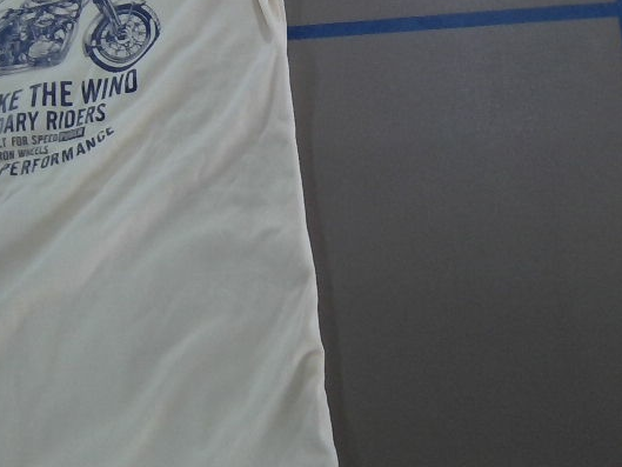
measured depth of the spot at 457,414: 0.268 metres.
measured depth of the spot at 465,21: 0.325 metres.
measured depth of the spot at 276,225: 0.306 metres.
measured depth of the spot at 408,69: 0.322 metres.
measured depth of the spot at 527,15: 0.320 metres.
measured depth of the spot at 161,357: 0.292 metres.
